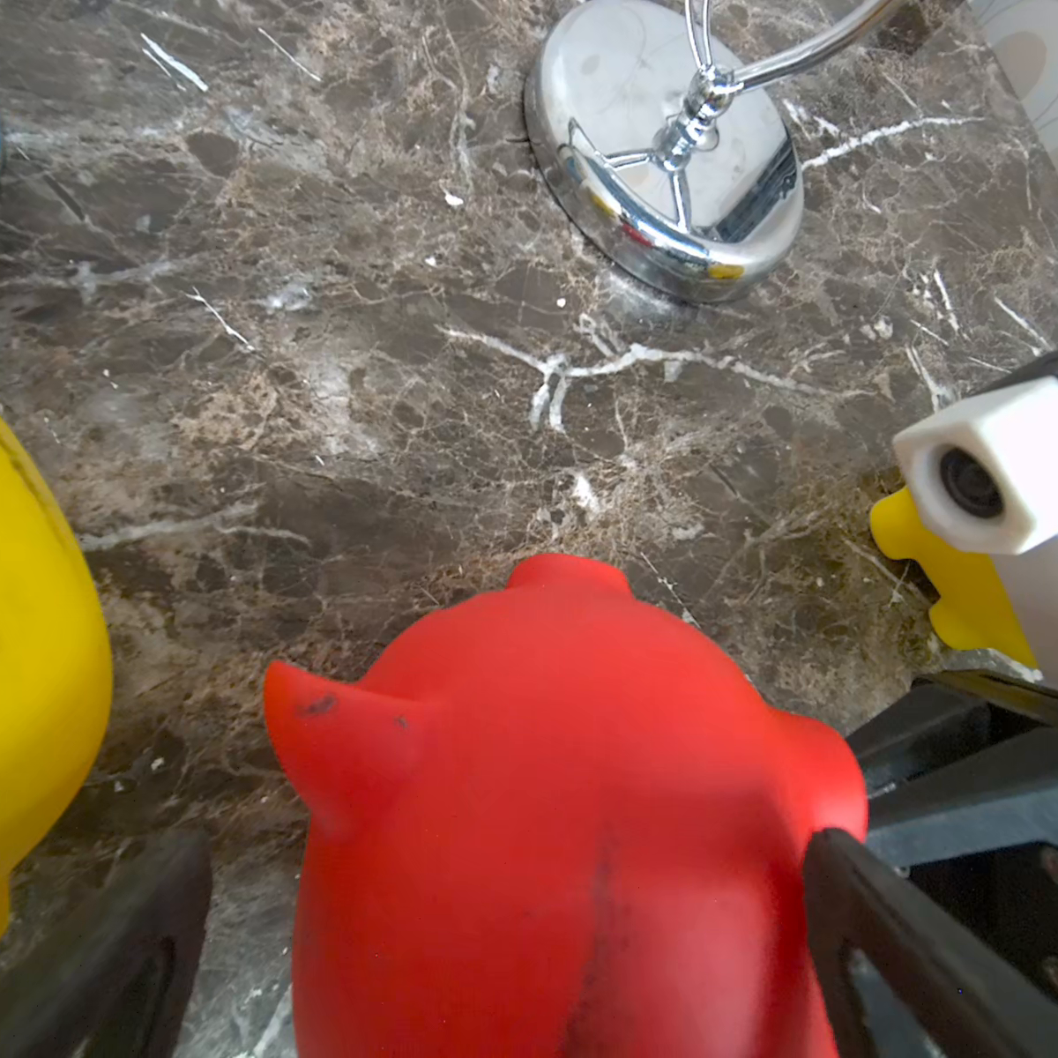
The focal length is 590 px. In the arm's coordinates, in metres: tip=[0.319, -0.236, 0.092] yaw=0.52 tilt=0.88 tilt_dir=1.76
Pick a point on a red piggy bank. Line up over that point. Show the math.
Red piggy bank: at (564, 795)
Going straight down, the gripper lands at: (502, 863)
Offset right in the picture ≈ 0.006 m
Offset up in the picture ≈ 0.010 m
Picture right, in the arm's axes = (cos(yaw), sin(yaw)) = (cos(0.52), sin(0.52)) = (0.868, 0.497)
Picture up, in the arm's axes = (-sin(yaw), cos(yaw)) = (-0.497, 0.868)
Move = offset right × picture right + offset up × picture up = 0.006 × (0.868, 0.497) + 0.010 × (-0.497, 0.868) = (0.000, 0.012) m
Target = tip + move = (0.319, -0.236) + (0.000, 0.012) = (0.319, -0.224) m
Length of the move = √(0.000² + 0.012²) = 0.012 m
Lined up before the move (within 0.02 m)? 0.012 < 0.02, so yes
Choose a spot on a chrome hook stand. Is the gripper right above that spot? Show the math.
Chrome hook stand: at (664, 152)
Going straight down, the gripper lands at: (502, 863)
Offset right in the picture ≈ 0.100 m
Offset up in the picture ≈ 0.248 m
Picture right, in the arm's axes = (cos(yaw), sin(yaw)) = (cos(0.52), sin(0.52)) = (0.868, 0.497)
Picture up, in the arm's axes = (-sin(yaw), cos(yaw)) = (-0.497, 0.868)
Move = offset right × picture right + offset up × picture up = 0.100 × (0.868, 0.497) + 0.248 × (-0.497, 0.868) = (-0.036, 0.265) m
Target = tip + move = (0.319, -0.236) + (-0.036, 0.265) = (0.283, 0.029) m
Length of the move = √((-0.036)² + 0.265²) = 0.267 m
Lined up (within 0.02 m)? 0.267 ≥ 0.02, so no
